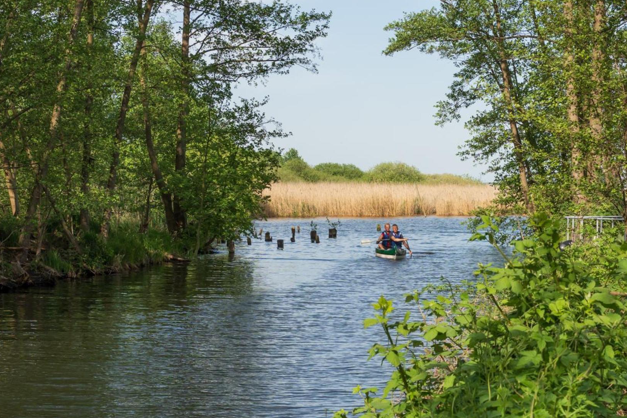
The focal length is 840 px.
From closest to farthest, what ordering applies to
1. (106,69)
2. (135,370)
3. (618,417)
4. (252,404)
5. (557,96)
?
1. (618,417)
2. (252,404)
3. (135,370)
4. (557,96)
5. (106,69)

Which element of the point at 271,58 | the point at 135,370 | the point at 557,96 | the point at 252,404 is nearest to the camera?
the point at 252,404

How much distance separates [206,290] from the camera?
21370mm

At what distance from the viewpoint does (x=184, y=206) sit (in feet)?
100

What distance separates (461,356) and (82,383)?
5872mm

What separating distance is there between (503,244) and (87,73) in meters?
12.8

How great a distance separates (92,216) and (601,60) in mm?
15893

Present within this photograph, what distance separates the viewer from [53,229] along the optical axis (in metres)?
23.6

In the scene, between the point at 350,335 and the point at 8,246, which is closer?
the point at 350,335

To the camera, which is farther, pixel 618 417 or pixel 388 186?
pixel 388 186

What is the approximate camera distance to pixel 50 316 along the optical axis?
54.6 ft

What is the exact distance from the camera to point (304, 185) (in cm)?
5673

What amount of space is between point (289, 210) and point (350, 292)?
120 feet

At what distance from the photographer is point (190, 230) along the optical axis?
103 feet

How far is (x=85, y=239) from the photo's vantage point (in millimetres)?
24888

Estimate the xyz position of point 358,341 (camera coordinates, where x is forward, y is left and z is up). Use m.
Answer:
(13.63, -0.73, -2.13)

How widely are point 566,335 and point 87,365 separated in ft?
27.2

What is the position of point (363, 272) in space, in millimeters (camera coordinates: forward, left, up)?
(26192, -1557, -1984)

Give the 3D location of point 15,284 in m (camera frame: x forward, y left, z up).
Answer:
(21.20, 7.42, -1.88)

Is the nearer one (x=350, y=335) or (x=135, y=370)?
(x=135, y=370)

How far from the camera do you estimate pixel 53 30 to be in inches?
778

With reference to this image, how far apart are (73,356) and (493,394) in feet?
29.1

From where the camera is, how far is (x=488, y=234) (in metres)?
5.85
